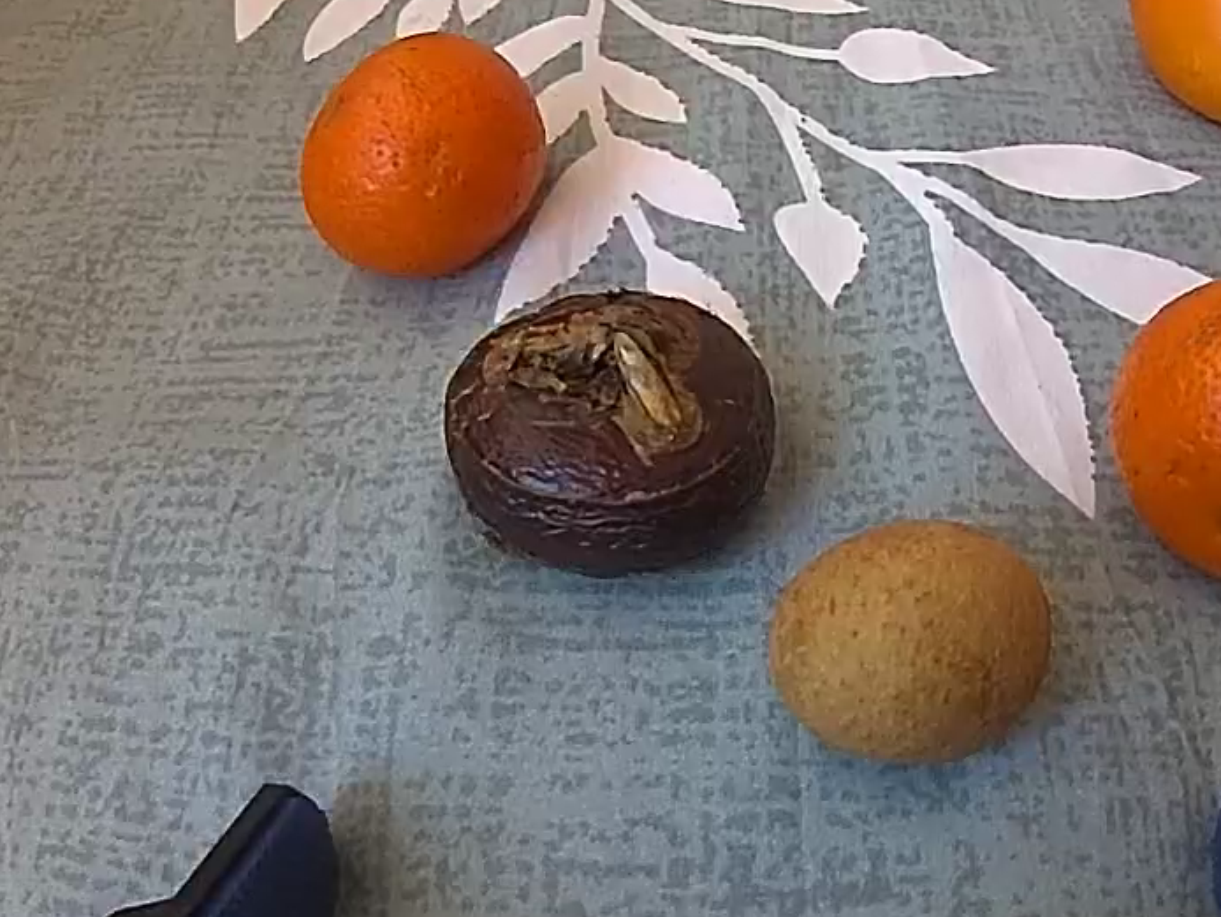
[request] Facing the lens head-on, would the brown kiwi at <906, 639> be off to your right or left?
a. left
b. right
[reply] a.
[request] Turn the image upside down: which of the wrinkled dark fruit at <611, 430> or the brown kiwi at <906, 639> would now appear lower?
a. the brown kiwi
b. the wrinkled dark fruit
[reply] b.
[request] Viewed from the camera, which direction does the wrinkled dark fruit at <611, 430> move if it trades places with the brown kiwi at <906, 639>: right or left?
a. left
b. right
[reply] b.
